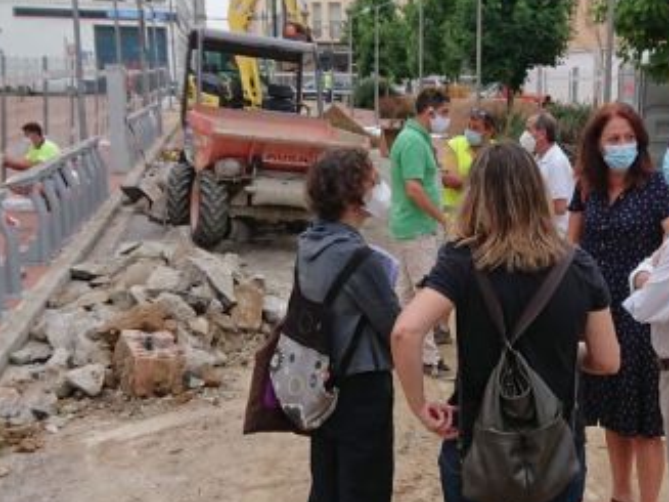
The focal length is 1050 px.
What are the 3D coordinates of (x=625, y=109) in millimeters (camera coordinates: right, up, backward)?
(1159, 567, -4092)

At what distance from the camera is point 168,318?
732 cm

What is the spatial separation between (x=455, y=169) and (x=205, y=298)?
7.21 ft

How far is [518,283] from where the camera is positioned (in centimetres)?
273

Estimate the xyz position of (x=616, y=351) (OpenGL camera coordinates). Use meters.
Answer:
(0.81, -0.29, -2.95)

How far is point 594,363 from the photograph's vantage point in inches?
116

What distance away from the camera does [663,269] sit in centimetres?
320

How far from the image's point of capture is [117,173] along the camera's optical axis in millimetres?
20072

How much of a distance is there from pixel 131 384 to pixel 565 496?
13.6 feet

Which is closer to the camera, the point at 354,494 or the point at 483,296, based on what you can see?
the point at 483,296

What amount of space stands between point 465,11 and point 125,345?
2680 cm

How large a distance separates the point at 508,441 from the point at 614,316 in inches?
58.2

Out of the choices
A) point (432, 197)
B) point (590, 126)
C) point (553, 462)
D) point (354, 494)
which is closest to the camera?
point (553, 462)

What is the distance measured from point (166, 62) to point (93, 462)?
6858 cm

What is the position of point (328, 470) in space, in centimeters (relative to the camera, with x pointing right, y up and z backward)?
(-2, -72, -348)

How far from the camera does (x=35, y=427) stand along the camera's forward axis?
6.19 meters

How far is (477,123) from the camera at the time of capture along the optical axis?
7.10m

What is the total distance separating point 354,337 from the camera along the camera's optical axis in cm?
326

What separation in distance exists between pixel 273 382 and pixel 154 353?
3361 millimetres

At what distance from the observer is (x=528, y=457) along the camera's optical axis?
2.68m

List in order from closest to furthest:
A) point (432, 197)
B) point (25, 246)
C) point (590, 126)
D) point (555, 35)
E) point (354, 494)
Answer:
point (354, 494), point (590, 126), point (432, 197), point (25, 246), point (555, 35)

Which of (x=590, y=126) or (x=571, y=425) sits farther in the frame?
(x=590, y=126)
